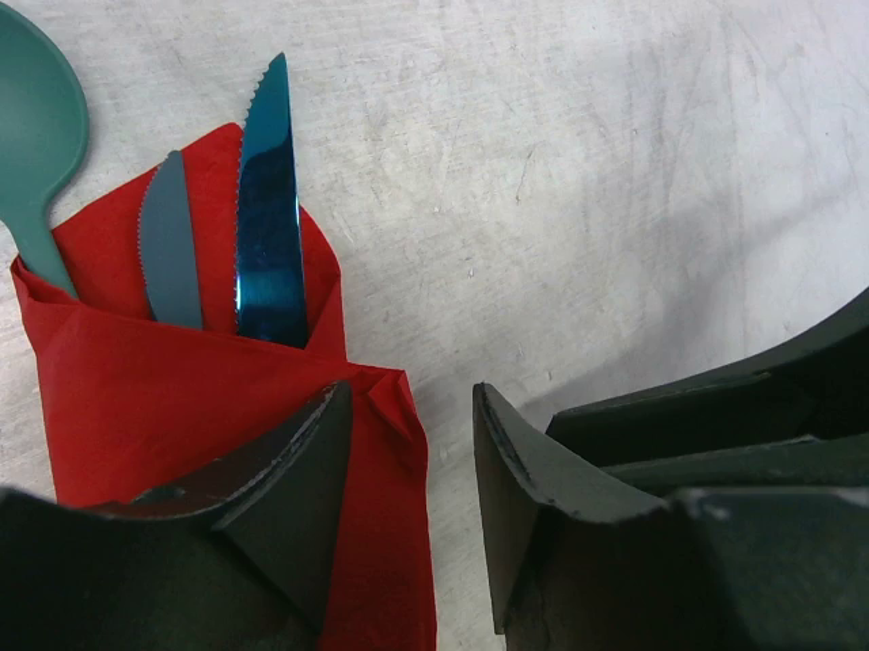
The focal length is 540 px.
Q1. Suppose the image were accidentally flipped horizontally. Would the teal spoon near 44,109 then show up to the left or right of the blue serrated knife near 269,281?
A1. Right

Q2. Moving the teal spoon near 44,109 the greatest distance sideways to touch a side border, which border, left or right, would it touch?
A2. Right

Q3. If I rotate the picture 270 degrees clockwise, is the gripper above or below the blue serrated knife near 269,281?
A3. Above

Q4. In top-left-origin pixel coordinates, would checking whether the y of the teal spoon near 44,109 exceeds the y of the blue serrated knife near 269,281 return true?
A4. No

